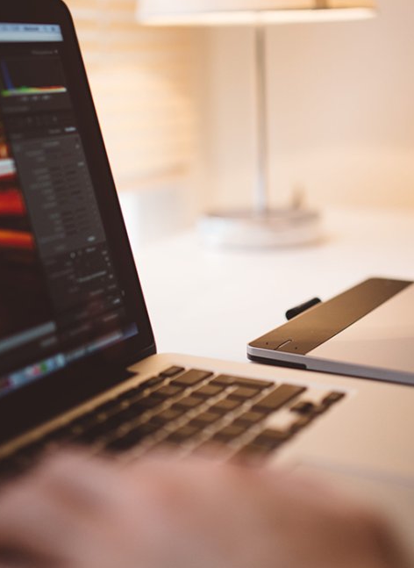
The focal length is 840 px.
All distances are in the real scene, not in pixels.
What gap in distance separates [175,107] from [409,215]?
0.64 m

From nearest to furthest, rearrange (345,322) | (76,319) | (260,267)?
1. (76,319)
2. (345,322)
3. (260,267)

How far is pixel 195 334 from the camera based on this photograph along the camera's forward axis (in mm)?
960

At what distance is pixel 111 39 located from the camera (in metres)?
1.74

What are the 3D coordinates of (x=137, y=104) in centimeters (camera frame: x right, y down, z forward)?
(-15, -40, 185)

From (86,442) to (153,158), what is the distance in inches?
56.7

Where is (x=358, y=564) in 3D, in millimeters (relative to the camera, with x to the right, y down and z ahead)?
(64, 119, 357)

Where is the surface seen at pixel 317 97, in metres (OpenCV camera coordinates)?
(0.25, -0.42, 1.89)

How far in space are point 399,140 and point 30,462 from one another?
4.75 feet

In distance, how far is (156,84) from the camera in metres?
1.92

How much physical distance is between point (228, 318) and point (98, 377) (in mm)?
380

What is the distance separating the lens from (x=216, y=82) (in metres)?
2.04

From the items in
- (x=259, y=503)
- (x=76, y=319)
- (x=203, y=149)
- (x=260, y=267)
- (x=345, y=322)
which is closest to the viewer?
(x=259, y=503)

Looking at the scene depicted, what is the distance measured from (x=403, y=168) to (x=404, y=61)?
8.8 inches

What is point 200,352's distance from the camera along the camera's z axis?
898 mm

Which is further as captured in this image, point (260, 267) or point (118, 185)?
point (118, 185)

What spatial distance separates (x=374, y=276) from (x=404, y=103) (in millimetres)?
717

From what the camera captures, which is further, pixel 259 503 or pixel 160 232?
pixel 160 232

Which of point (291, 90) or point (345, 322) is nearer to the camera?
point (345, 322)

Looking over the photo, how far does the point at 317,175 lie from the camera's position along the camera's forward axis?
1.94 metres

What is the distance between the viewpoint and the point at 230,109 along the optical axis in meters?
2.04

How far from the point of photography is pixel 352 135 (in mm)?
1873

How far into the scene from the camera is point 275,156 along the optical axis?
6.49 ft
